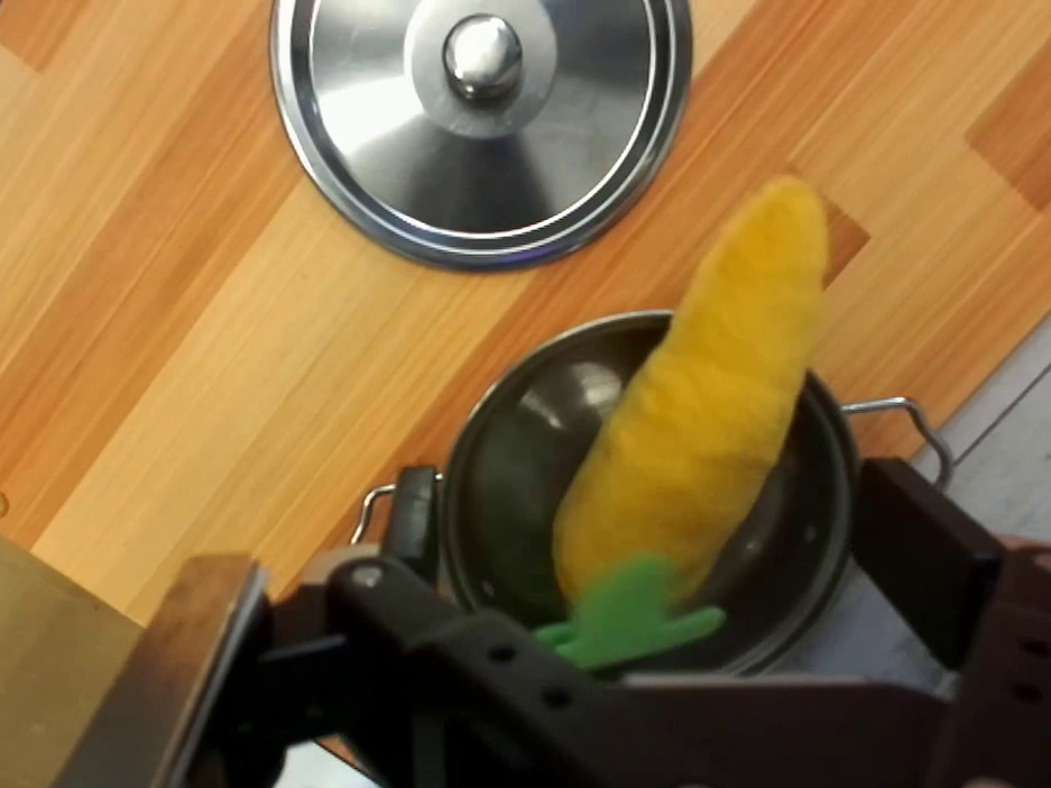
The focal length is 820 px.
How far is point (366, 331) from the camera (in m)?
0.203
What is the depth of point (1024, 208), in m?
0.200
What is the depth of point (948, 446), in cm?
20.9
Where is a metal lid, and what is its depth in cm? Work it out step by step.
Pixel: (379, 124)
Opposite edges: (288, 135), (673, 135)
Size in pixels = 673 - 288 = 385 px
Physical size ≈ 8.9 cm
Depth = focal length · physical size / size in pixels = 820 · 8.9 / 385 = 19.0 cm
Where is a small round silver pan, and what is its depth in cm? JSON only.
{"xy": [513, 469], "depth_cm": 20.4}
